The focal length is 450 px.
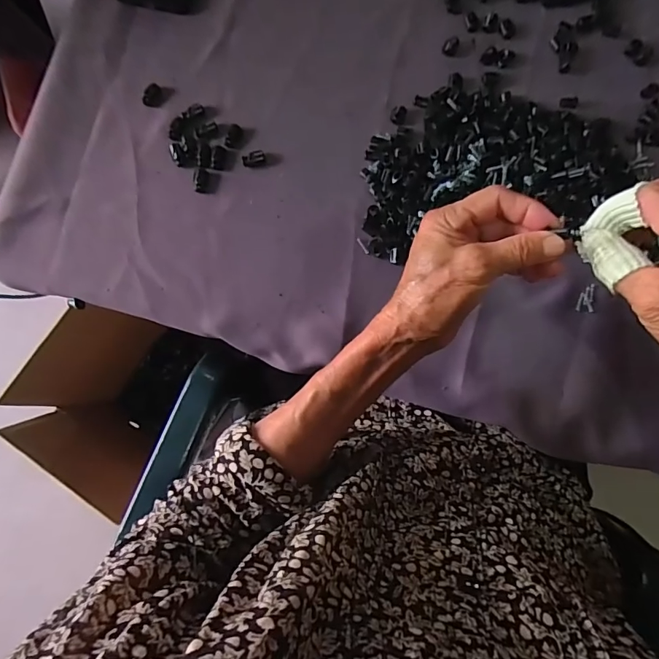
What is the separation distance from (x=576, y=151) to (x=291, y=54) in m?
0.28

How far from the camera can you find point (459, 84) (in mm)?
411

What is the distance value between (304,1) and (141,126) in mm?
196

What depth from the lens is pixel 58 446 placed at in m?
0.71

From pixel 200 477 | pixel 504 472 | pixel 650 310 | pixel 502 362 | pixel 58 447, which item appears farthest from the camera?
pixel 58 447

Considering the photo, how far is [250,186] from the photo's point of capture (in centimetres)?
41.5

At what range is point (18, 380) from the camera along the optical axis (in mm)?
612

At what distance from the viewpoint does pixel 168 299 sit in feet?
1.32

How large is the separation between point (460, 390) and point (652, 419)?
160 millimetres

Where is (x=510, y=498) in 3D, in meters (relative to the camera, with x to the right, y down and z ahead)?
(0.134, 0.126, 0.333)

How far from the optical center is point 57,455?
0.71 meters

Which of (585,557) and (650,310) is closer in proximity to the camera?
(650,310)

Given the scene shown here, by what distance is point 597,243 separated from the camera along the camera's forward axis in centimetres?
25.4

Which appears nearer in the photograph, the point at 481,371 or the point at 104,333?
the point at 481,371

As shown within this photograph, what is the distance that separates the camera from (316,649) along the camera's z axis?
19.4 cm

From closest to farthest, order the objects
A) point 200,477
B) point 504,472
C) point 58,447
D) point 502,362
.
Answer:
point 200,477, point 504,472, point 502,362, point 58,447

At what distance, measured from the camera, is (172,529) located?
0.27m

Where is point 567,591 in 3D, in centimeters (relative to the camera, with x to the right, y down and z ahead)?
(14.5, 16.0, 27.5)

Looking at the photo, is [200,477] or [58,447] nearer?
[200,477]

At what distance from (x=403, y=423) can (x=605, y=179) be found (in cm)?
26.9

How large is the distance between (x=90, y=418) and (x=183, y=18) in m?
0.63

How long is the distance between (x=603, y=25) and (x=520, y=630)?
498 millimetres

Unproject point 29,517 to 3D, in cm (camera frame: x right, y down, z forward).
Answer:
(-78.6, 49.4, 117.9)
